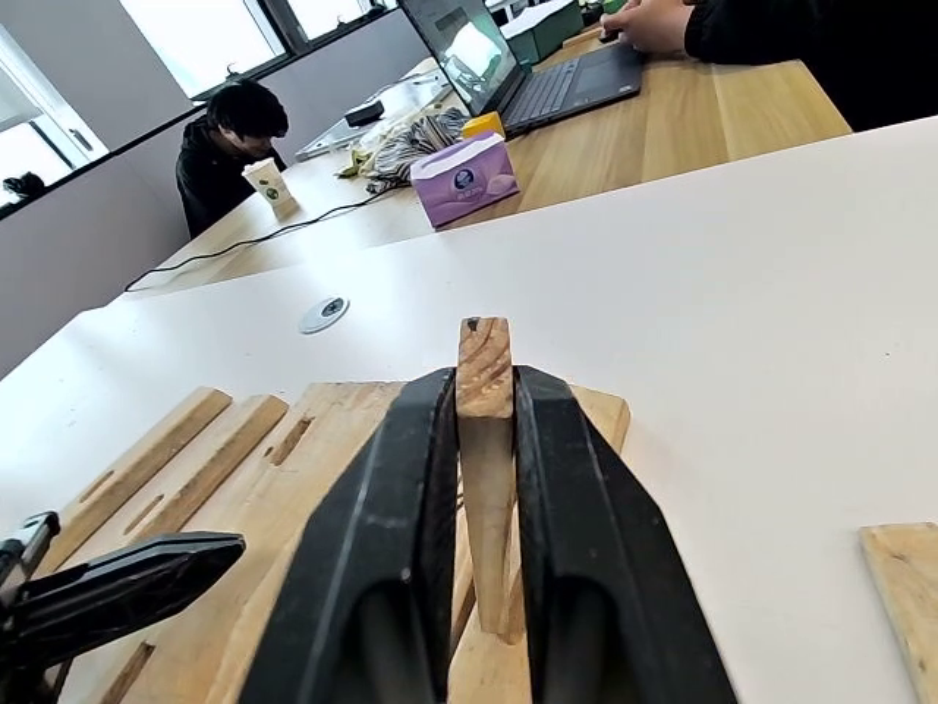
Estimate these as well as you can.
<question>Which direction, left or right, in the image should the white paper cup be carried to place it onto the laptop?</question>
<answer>Right.</answer>
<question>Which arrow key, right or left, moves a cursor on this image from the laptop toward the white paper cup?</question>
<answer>Left.</answer>
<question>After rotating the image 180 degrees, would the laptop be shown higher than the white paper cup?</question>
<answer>No.</answer>
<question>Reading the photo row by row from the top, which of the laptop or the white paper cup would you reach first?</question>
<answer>The laptop.</answer>
